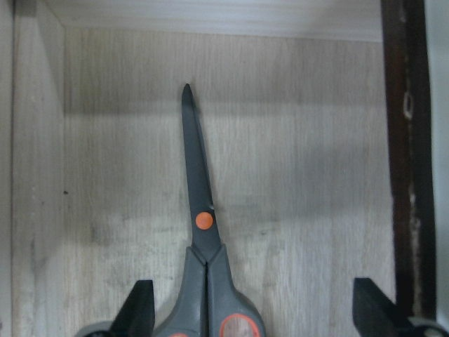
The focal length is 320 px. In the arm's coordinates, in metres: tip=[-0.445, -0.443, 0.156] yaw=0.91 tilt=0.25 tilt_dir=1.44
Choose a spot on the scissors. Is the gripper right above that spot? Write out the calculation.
Scissors: pixel (209, 301)
Where the gripper would land: (234, 266)
Offset right in the image ~ -0.016 m
Offset up in the image ~ -0.016 m
Image right, in the arm's axes = (cos(yaw), sin(yaw)) = (cos(0.91), sin(0.91)) = (0.614, 0.790)
Image up, in the arm's axes = (-sin(yaw), cos(yaw)) = (-0.790, 0.614)
Move = offset right * image right + offset up * image up = -0.016 * (0.614, 0.790) + (-0.016) * (-0.790, 0.614) = (0.003, -0.022) m
Target = tip + move = (-0.445, -0.443) + (0.003, -0.022) = (-0.442, -0.465) m
Length of the move = sqrt(0.003**2 + (-0.022)**2) = 0.022 m
Lined up (within 0.02 m)? 0.022 >= 0.02, so no
